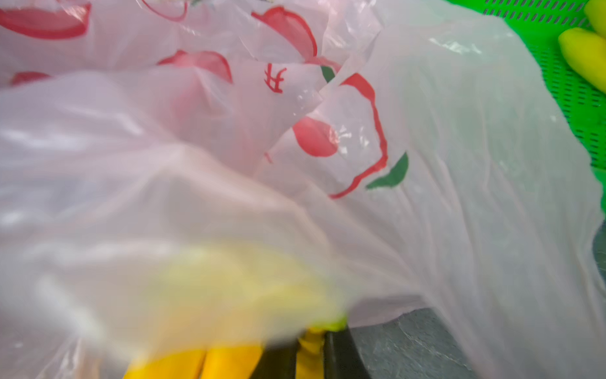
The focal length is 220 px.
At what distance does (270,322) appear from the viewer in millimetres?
88

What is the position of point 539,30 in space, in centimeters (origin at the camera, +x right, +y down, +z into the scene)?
(26.8, -16.8, 23.8)

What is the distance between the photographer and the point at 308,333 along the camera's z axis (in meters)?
0.077

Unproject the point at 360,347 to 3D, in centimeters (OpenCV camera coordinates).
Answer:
(5.1, 12.9, 19.6)

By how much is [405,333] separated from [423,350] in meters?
0.017

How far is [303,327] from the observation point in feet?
0.251

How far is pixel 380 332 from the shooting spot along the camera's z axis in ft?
0.645

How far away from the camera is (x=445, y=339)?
7.36 inches

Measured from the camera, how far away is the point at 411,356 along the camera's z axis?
188 millimetres

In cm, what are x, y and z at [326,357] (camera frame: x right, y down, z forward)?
(0.7, 4.6, 6.6)

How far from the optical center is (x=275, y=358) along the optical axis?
63 millimetres

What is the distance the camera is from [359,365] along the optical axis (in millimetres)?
61

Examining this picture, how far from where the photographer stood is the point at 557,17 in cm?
23.0
